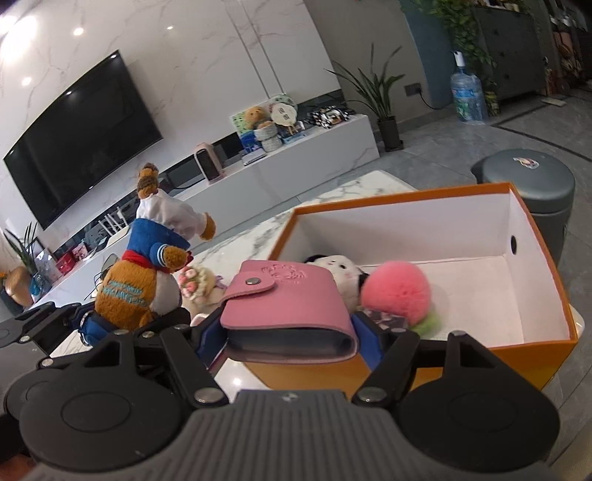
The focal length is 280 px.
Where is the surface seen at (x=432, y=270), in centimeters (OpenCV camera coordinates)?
(19.7, 2.9, 35.4)

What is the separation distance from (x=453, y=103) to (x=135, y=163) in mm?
2605

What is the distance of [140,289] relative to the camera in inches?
5.91

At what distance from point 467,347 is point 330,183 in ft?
5.542

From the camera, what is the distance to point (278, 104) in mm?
1596

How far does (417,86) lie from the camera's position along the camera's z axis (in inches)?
70.70

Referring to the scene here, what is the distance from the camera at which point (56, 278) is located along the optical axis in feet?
5.509

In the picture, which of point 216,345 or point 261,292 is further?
point 261,292

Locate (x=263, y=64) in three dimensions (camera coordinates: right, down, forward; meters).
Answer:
(-0.183, -1.192, 1.494)

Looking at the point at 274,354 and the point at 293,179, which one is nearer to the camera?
the point at 274,354

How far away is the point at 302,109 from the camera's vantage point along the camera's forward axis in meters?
1.709

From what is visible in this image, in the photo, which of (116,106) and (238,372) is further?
(116,106)

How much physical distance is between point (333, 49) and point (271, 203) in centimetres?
119.2

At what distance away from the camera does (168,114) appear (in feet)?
4.935

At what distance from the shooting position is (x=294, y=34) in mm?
1421

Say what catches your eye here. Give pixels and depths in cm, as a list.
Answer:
- orange box [403, 218]: 33.5 cm
- pink wallet [286, 307]: 12.6 cm

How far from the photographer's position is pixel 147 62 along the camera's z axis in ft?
4.198

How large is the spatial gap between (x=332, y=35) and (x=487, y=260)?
1.900 meters
